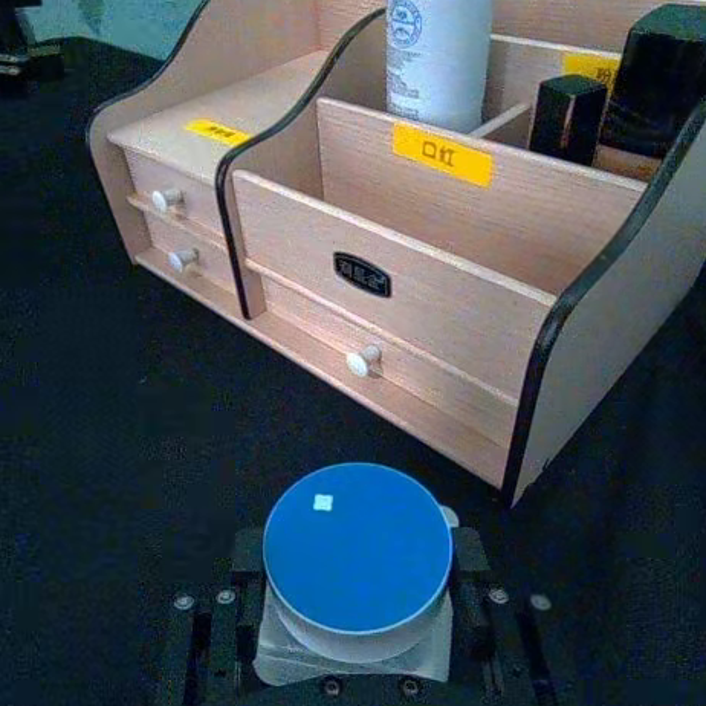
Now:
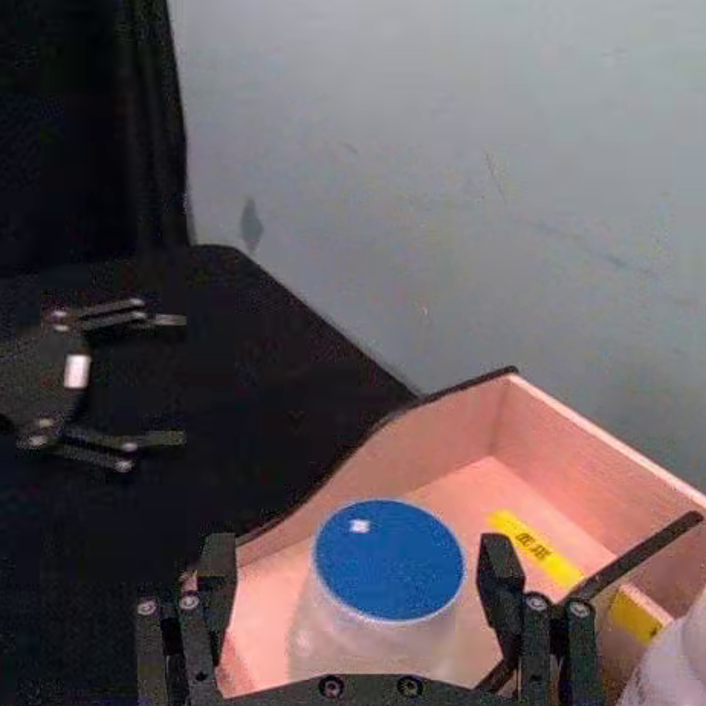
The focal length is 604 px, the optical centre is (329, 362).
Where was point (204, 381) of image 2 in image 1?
[79, 120]
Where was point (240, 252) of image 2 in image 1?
[86, 39]
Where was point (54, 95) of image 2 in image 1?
out of view
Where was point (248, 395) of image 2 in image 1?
hidden
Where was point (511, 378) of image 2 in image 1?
out of view
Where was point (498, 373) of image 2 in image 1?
out of view
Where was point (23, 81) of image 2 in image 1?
out of view
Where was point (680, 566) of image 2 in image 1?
hidden
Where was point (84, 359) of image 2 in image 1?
out of view
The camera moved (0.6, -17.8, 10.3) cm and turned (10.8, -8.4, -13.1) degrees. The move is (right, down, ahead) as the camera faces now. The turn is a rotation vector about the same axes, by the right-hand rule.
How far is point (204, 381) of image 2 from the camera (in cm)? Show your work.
In image 1: (79, 120)
Lens distortion: small
With the camera's turn undone = (79, 120) rotated by (-10.8, 8.4, 13.1) degrees = (230, 215)
Disparity in y = 215 - 381 = -166 px
Pixels from centre = 215 - 362 = -147 px
Depth = (focal length * move down - pixels from centre * move ahead) / disparity = (604 * (-17.8) - (-147) * 10.3) / (-166) = (-10751.2 - (-1514.1)) / (-166) = -9237.1 / (-166) = 55.6 cm
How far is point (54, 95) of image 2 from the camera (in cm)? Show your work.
In image 1: out of view, so can't triangulate
Depth ≈ 78.2 cm
